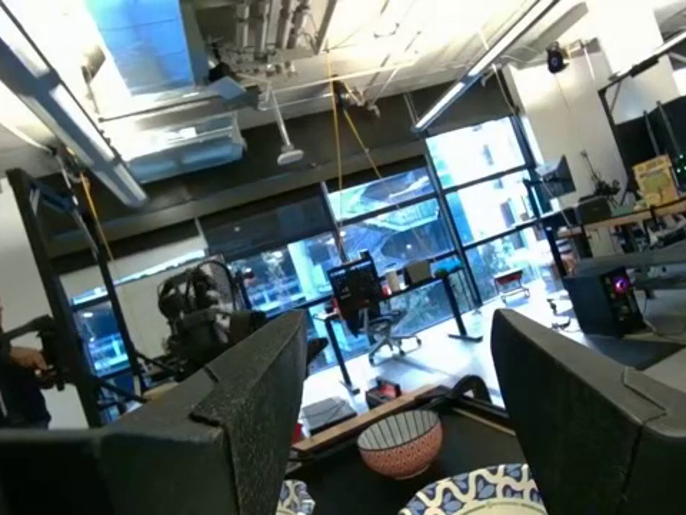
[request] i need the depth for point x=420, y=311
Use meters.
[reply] 4.31 m
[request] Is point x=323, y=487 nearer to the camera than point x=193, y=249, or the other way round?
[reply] point x=323, y=487
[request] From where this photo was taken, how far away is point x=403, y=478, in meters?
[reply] 0.57 m
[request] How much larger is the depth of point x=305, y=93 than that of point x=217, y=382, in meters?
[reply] 4.13 m
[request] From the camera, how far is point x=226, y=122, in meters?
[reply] 3.90 m
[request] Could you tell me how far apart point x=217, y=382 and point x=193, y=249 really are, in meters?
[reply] 4.56 m
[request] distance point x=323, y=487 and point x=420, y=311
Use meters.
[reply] 3.77 m
